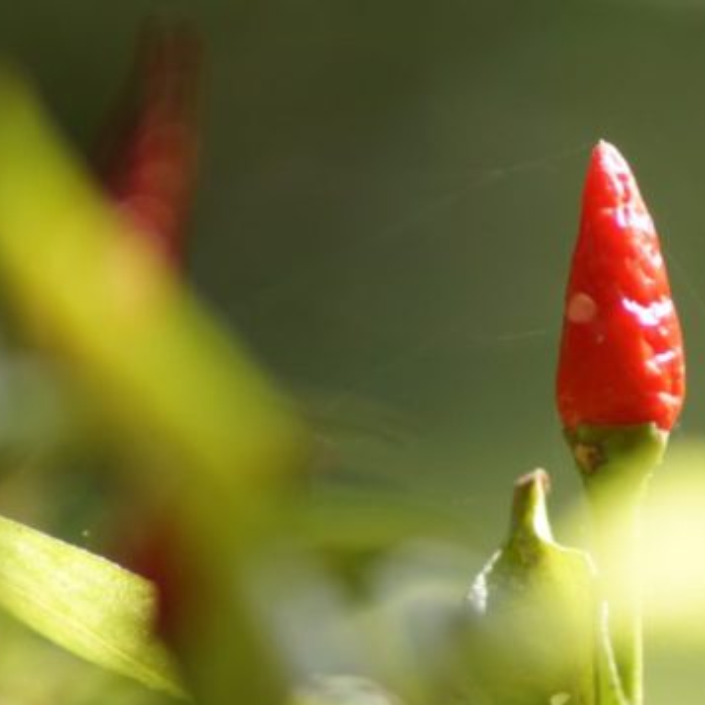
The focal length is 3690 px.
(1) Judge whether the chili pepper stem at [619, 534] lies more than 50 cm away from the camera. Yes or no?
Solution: no
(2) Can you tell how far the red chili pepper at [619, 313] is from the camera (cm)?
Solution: about 25.5 cm
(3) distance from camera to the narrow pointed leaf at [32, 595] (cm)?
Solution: about 22.0 cm
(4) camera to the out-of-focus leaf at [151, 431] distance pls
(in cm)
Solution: about 17.1 cm
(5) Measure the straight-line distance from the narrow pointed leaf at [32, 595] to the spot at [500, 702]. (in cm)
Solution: about 3.0 cm
